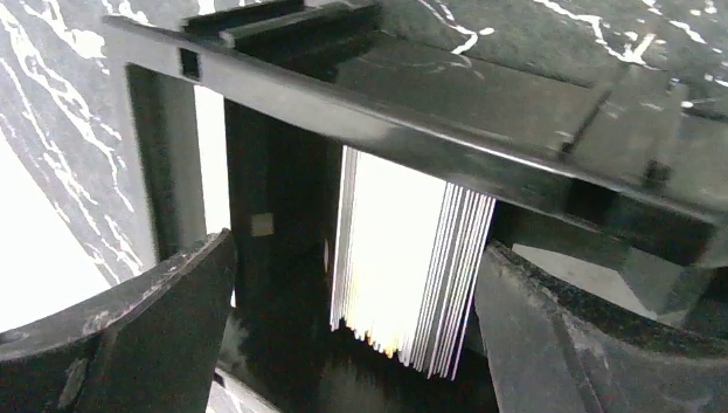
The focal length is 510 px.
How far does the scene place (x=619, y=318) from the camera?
8.6 centimetres

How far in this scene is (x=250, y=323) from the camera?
18.6cm

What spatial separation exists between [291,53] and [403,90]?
0.033 metres

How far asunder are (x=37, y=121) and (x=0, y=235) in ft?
0.490

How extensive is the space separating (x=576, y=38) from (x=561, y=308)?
0.081 metres

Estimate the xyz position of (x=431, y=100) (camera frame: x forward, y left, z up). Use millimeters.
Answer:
(118, -16, 25)

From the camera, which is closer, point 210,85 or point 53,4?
point 210,85

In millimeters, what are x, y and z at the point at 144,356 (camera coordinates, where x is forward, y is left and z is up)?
(90, 39, -26)

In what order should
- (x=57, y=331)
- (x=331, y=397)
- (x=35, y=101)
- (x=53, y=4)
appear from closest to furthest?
(x=57, y=331)
(x=331, y=397)
(x=53, y=4)
(x=35, y=101)

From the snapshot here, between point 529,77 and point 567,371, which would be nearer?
point 567,371

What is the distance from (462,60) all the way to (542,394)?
9.3cm

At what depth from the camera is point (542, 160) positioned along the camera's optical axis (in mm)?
88

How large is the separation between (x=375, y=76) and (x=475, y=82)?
0.085 ft

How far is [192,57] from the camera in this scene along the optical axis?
119 mm

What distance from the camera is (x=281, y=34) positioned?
12.8cm

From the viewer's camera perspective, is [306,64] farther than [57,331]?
Yes

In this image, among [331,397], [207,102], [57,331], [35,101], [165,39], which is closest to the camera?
[57,331]

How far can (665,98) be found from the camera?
0.122 meters

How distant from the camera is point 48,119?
0.993 feet

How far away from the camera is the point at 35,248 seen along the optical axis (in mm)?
409

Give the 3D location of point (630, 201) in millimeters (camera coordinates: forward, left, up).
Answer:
(83, -44, 1)

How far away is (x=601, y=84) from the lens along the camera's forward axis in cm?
12.9

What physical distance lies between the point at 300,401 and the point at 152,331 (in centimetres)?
8.7
